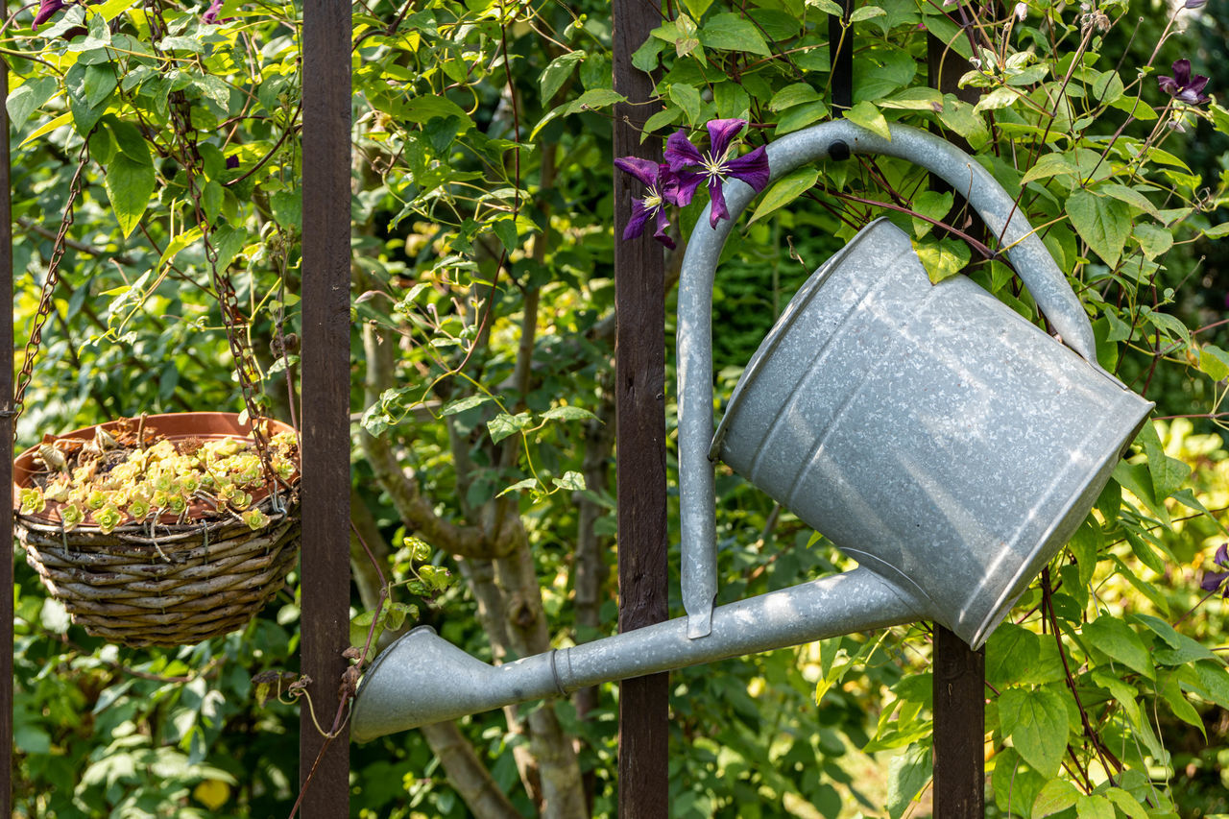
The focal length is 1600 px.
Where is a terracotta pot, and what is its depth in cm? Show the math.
Location: (162, 429)
Edge pixels: (12, 481), (290, 427)
Size in pixels = √((290 - 12)² + (481 - 427)²) = 283 px
Real size ≈ 26.2 cm
Depth = focal length × real size / size in pixels = 1600 × 26.2 / 283 = 148.1 cm
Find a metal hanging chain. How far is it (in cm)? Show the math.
Location: (222, 287)
Edge pixels: (174, 95), (273, 482)
Size in pixels = √((273 - 174)² + (482 - 95)²) = 399 px
Real size ≈ 33.4 cm
Depth = focal length × real size / size in pixels = 1600 × 33.4 / 399 = 133.9 cm
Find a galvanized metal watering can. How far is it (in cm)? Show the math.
Location: (850, 452)
Edge pixels: (351, 735), (1076, 299)
Size in pixels = √((1076 - 351)² + (735 - 299)²) = 846 px
Real size ≈ 61.7 cm
Depth = focal length × real size / size in pixels = 1600 × 61.7 / 846 = 116.7 cm
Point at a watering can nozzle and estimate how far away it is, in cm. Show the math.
Location: (631, 653)
Edge pixels: (355, 702), (911, 599)
Size in pixels = √((911 - 355)² + (702 - 599)²) = 565 px
Real size ≈ 44.4 cm
Depth = focal length × real size / size in pixels = 1600 × 44.4 / 565 = 125.7 cm
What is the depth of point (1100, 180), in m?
1.229
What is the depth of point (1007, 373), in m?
1.139
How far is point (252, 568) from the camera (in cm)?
126.6
